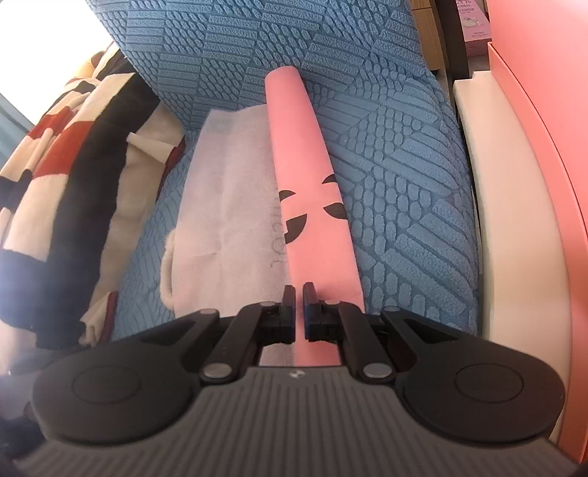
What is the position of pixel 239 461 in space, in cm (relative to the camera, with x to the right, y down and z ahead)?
(-0.9, 3.8, 3.2)

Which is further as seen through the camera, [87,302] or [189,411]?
[87,302]

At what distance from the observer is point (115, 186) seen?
1.085 ft

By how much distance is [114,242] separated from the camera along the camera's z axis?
32.2 centimetres

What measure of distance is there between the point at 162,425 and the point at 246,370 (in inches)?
1.05

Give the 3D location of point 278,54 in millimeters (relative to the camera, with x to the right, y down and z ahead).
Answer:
(-19, -187, 245)

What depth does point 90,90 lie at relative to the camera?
453 mm

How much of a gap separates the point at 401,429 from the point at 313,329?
0.056 meters

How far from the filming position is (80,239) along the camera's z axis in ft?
0.907

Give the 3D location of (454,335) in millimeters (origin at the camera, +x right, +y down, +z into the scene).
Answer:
(45, 30, 66)

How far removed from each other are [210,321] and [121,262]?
1.087 ft

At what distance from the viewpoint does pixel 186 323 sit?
7.9 cm

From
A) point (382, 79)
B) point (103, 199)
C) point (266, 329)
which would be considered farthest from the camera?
point (103, 199)

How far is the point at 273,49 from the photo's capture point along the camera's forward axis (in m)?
0.240

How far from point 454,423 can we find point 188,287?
244 mm

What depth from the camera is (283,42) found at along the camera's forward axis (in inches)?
9.11

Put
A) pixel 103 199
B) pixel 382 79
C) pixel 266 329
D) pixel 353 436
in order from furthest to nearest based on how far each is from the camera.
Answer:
pixel 103 199 → pixel 382 79 → pixel 266 329 → pixel 353 436

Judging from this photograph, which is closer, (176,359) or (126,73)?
(176,359)

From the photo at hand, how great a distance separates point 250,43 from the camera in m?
0.239

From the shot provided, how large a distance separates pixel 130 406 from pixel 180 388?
0.041 feet

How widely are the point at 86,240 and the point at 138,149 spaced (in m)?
0.161

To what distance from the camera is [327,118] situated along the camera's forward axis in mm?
238
